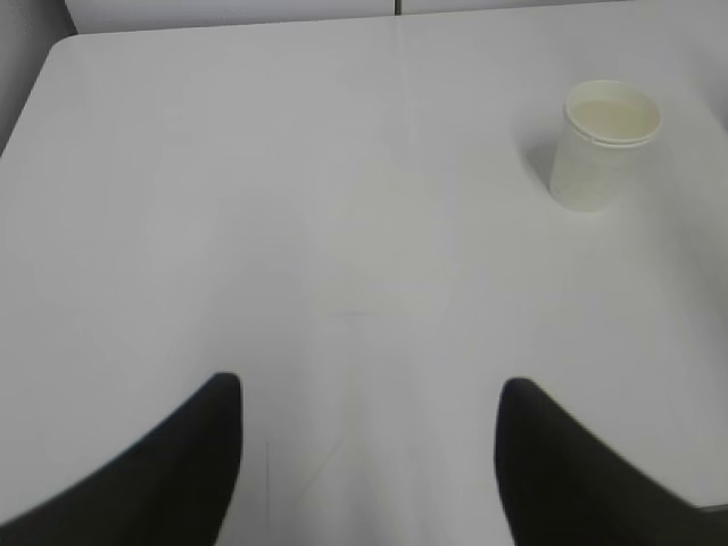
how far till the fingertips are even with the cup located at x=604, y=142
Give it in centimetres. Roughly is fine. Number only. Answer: 30
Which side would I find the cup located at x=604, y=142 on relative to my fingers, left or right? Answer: right
